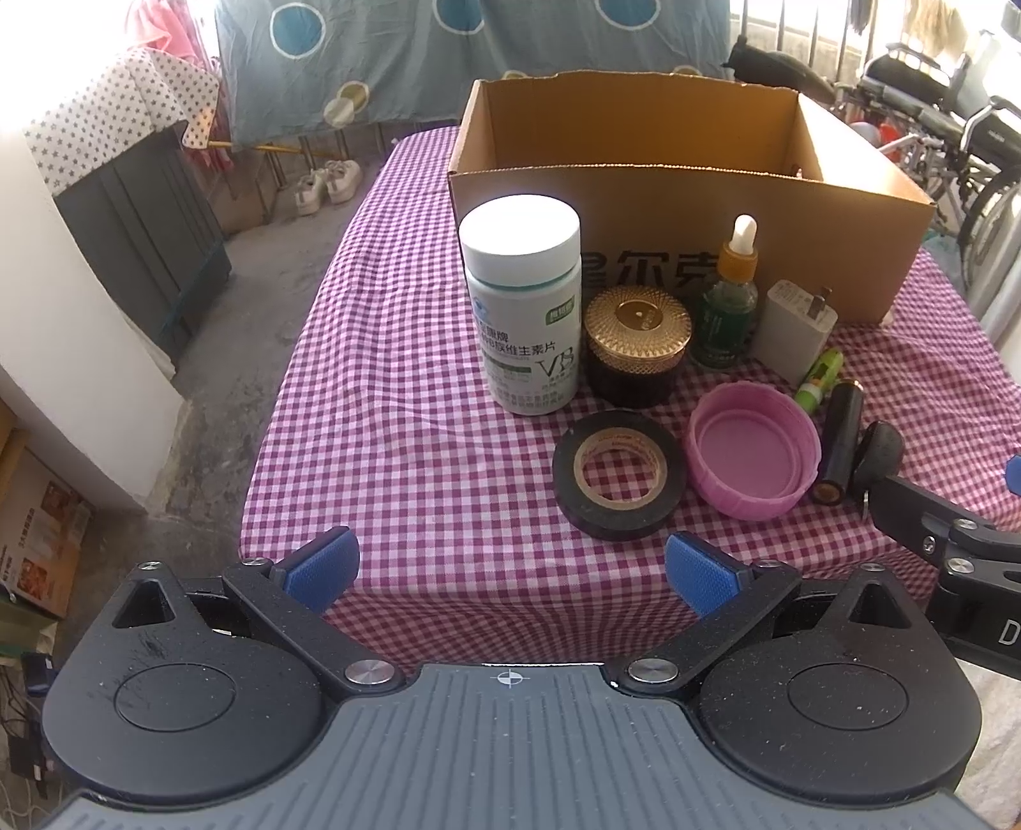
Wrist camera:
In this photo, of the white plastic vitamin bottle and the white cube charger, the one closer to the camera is the white plastic vitamin bottle.
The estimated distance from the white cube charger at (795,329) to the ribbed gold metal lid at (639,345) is 3.7 in.
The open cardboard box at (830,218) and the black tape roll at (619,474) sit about 7.2 in from each other.
